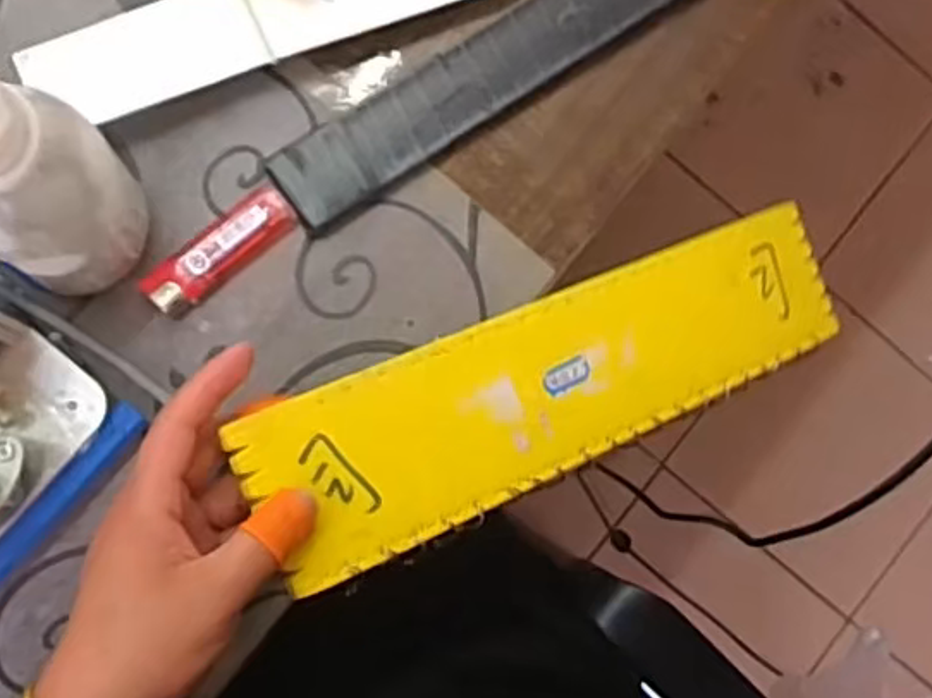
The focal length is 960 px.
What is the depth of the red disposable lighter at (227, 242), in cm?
46.4
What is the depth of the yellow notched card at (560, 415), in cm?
47.8
